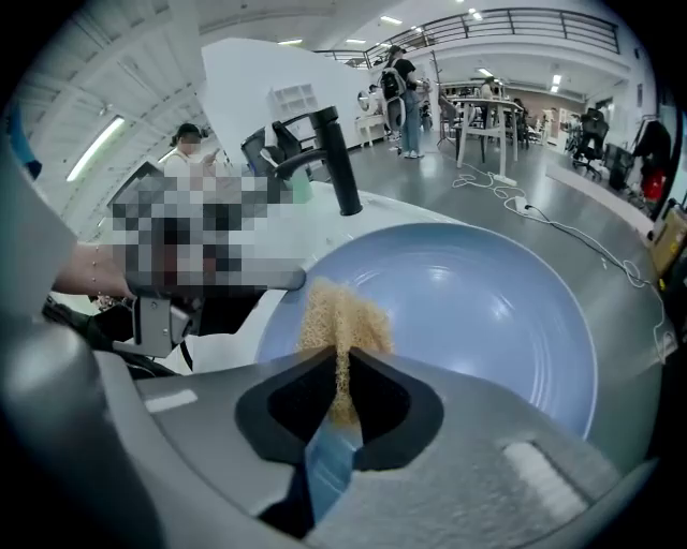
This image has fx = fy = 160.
**Question:** Give me the depth of pixel <337, 412>. (in centimeters) Just the number.
**Answer:** 9.5

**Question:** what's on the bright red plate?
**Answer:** the plate is blue, actually, and there's a tan sponge on it

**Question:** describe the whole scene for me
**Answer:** a gripper in the foreground pinches a tan, porous sponge over a big blue plate, with a black faucet-like fixture standing behind it on a white surface. an arm reaches in from the left, with part of that area pixelated. the background is a large open room with a few people, tables, chairs, cables on a grey floor and a railing up high.

**Question:** What distance separates the sponge at <340, 327> from the camera, in centimeters? Just the number.
**Answer:** 11.0

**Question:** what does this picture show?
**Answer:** it's a fisheye view of a gripper holding a rough tan sponge against a round blue dish in a busy indoor workspace.

**Question:** How far does pixel <443, 167> lie from the point of view of this shot, in centimeters? Just the number.
**Answer:** 149.2

**Question:** Give me the range from the camera to pixel <414, 172>. (in centimeters) Just the number.
**Answer:** 160.5

